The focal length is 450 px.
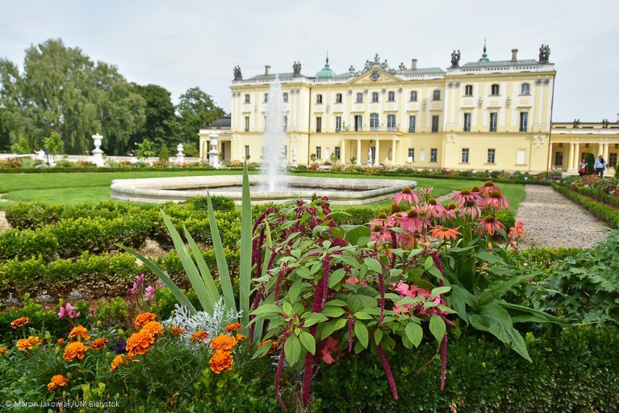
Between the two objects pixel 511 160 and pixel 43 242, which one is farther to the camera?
pixel 511 160

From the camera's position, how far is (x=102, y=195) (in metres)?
11.7

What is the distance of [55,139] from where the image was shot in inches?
1139

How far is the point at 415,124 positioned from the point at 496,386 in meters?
42.2

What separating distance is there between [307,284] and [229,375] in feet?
1.64

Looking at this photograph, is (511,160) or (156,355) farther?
(511,160)

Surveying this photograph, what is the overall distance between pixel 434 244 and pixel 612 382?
43.1 inches

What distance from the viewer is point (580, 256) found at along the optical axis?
3.09m

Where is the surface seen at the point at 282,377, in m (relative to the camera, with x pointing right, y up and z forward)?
(-0.12, -0.78, 2.05)

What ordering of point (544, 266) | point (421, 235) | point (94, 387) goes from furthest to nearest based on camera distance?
point (544, 266) → point (421, 235) → point (94, 387)

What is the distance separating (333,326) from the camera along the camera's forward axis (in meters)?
1.83

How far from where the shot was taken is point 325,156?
45.4 metres

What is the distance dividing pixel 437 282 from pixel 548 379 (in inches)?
27.5

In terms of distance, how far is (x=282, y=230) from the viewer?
271 cm

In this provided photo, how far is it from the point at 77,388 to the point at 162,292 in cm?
120

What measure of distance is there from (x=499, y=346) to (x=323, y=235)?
1.01 meters

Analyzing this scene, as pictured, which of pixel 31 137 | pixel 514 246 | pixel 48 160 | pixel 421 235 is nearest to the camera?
pixel 421 235

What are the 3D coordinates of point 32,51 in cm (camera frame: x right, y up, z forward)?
(-2212, 1232, 3606)

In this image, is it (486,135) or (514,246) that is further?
(486,135)

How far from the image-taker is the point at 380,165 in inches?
1581

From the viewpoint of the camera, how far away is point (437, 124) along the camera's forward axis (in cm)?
4166

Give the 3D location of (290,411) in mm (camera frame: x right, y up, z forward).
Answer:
(-79, -846, 1862)

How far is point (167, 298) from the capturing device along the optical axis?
292cm
